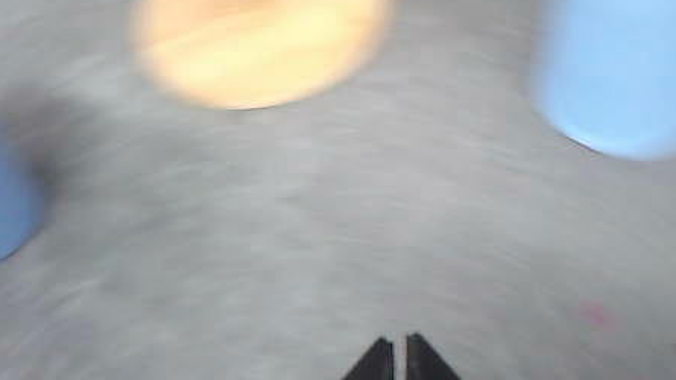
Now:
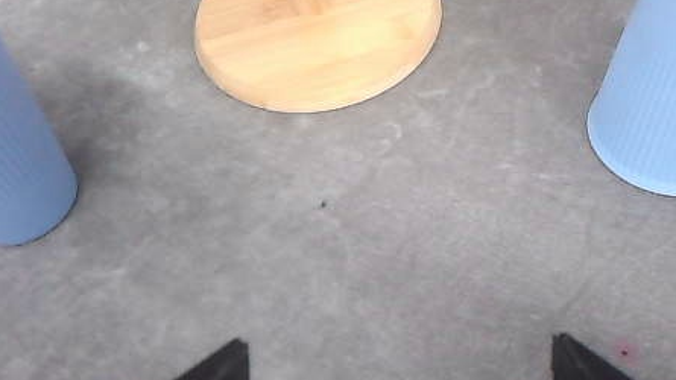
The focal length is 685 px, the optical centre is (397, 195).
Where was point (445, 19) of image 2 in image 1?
[394, 2]
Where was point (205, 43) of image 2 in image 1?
[155, 48]
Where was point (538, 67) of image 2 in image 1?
[490, 42]
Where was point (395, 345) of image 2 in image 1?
[370, 329]
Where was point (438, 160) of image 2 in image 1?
[398, 143]
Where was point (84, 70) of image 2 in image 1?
[37, 86]
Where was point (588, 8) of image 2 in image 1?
out of view
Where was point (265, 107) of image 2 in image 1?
[221, 106]
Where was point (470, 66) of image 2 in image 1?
[423, 46]
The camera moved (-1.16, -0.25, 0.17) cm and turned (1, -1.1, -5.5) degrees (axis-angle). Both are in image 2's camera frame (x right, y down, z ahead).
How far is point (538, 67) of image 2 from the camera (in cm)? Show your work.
Match in image 1: (490, 42)
Lens distortion: small
With the camera's turn undone = (490, 42) rotated by (-1, 1.1, 5.5) degrees = (517, 64)
Parallax in x = 517 - 538 = -21 px
Pixels from centre = 517 - 397 = 120 px
Depth = (focal length × move right - pixels from centre × move ahead) / parallax = (685 × (-1.16) - 120 × 0.17) / (-21) = (-794.6 - 20.4) / (-21) = -815 / (-21) = 38.8 cm
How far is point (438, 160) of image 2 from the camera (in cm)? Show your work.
Match in image 1: (398, 143)
Lens distortion: small
With the camera's turn undone = (398, 143) rotated by (-1, 1.1, 5.5) degrees = (416, 156)
Parallax in x = 416 - 438 = -22 px
Pixels from centre = 416 - 397 = 19 px
Depth = (focal length × move right - pixels from centre × move ahead) / parallax = (685 × (-1.16) - 19 × 0.17) / (-22) = (-794.6 - 3.23) / (-22) = -797.83 / (-22) = 36.3 cm
